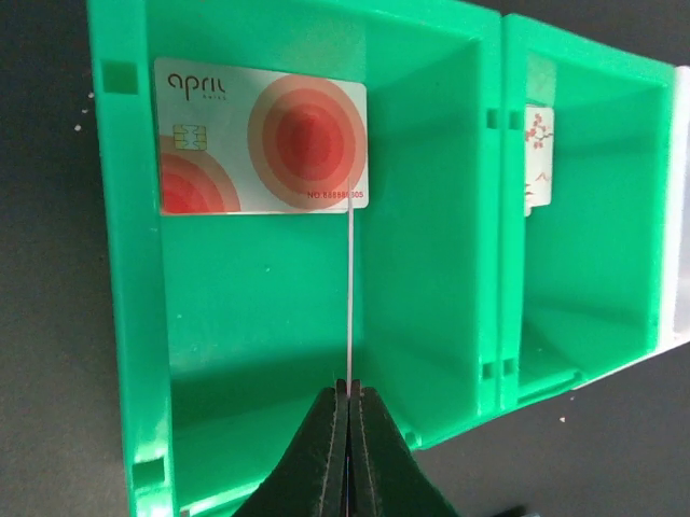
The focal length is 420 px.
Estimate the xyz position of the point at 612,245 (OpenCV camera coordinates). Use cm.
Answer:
(14.2, -0.9, 22.4)

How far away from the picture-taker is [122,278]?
94 mm

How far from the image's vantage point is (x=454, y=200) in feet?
0.507

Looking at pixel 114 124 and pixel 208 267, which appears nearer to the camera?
pixel 114 124

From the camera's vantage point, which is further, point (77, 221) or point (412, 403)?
point (412, 403)

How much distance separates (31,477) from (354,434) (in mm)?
153

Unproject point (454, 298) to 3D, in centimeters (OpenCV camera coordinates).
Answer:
(4.1, 1.4, 15.9)

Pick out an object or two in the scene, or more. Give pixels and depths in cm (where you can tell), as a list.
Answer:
- green bin [431, 269]: 16.8 cm
- thin card [350, 291]

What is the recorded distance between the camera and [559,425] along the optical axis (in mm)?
317

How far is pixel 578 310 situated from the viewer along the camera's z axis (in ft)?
0.797

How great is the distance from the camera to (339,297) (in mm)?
208

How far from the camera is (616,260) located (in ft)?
0.730

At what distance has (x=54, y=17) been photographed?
145mm

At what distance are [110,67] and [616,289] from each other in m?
0.243

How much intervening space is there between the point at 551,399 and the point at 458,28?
0.274 m

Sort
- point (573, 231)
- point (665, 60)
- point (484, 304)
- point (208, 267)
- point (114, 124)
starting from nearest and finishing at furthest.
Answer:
point (114, 124), point (484, 304), point (208, 267), point (573, 231), point (665, 60)

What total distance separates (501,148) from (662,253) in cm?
12.7

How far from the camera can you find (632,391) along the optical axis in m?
0.367
